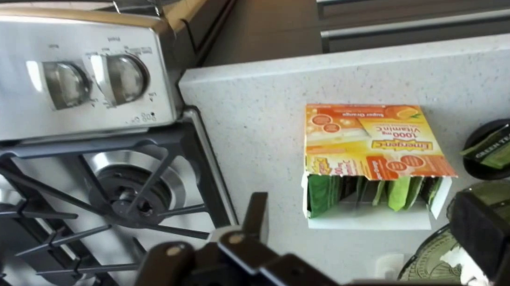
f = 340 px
**If you covered the half of the photo that doesn't show the part of the small black dish near column 483, row 172, which half would stay visible, left or right?
a: left b: right**
b

**Which direction, right or left, would you tug the box near column 371, row 141 to get it farther from the middle of the image?
a: right b: left**
a

**If you swept your gaze across the photo from one side edge to the other, which edge, left or right, should you start from to reach the box near column 371, row 141 as late as possible?
a: left b: right**
a

**Tapping the small black dish near column 483, row 172 on its right edge sends it which way, toward the centre or away from the centre of the image?
a: toward the centre b: away from the centre**
a

